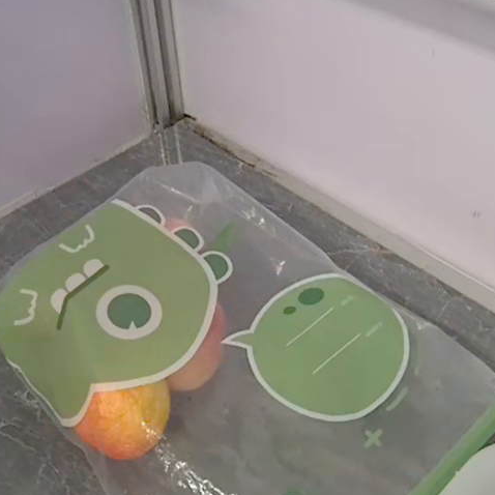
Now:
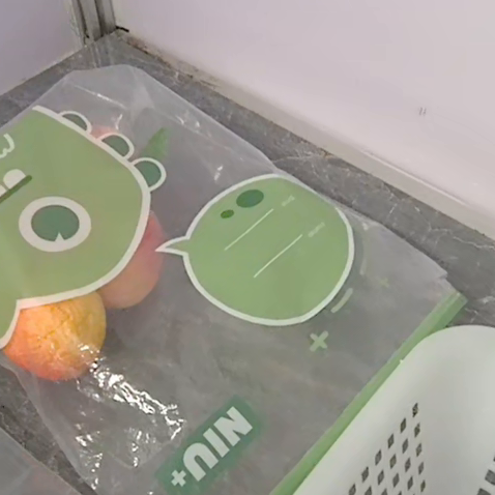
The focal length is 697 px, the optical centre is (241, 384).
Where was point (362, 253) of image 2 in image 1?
[417, 354]
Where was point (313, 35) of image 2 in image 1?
[373, 139]
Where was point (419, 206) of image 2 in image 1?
[471, 305]
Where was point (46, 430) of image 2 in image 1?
out of view
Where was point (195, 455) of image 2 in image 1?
out of view
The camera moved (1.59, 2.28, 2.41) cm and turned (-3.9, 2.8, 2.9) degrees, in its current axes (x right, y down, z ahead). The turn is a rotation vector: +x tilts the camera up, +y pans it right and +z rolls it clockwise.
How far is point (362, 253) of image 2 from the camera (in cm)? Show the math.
Same point in image 1: (417, 354)
Lens distortion: small, but non-square pixels can throw off triangulation
Depth by eye ≈ 46.7 cm
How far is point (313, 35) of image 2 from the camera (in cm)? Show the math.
Same point in image 1: (373, 139)
Lens distortion: small, but non-square pixels can throw off triangulation
Depth by eye ≈ 57.9 cm
